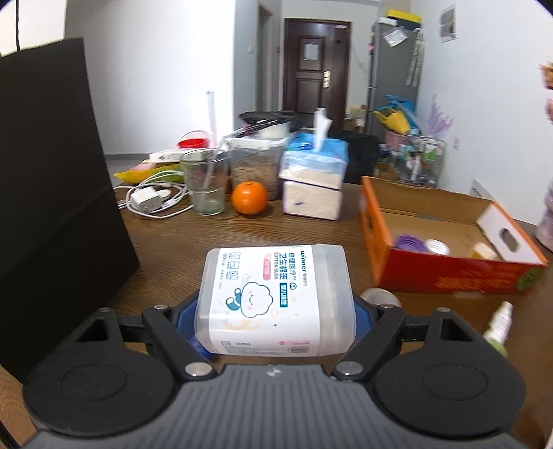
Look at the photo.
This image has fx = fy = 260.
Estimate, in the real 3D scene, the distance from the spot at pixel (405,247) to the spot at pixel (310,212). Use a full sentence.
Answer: The distance from the spot at pixel (405,247) to the spot at pixel (310,212) is 0.6 feet.
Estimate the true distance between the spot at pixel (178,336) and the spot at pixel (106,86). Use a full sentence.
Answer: The actual distance between the spot at pixel (178,336) and the spot at pixel (106,86) is close to 12.7 feet.
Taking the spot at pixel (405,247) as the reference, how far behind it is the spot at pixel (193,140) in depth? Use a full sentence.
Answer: Seen from the camera, the spot at pixel (193,140) lies further off than the spot at pixel (405,247) by about 7.5 feet.
